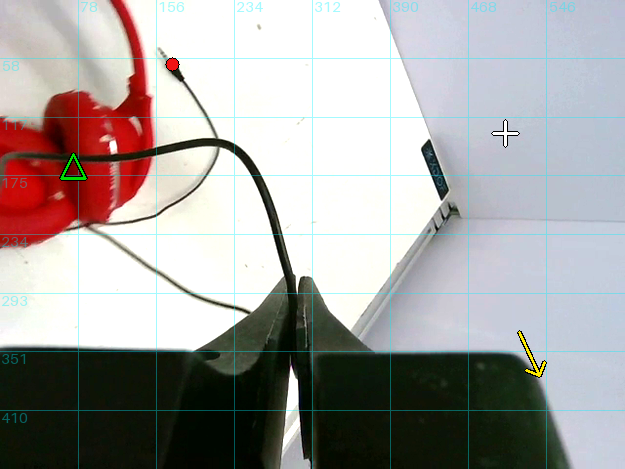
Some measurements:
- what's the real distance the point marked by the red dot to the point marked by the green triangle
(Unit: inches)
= 6.4
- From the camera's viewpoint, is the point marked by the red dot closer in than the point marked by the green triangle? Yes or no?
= No.
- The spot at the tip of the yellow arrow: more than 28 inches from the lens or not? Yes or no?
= No.
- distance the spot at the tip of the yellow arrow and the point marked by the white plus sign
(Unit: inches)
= 13.5
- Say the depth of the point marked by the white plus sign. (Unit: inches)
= 22.4
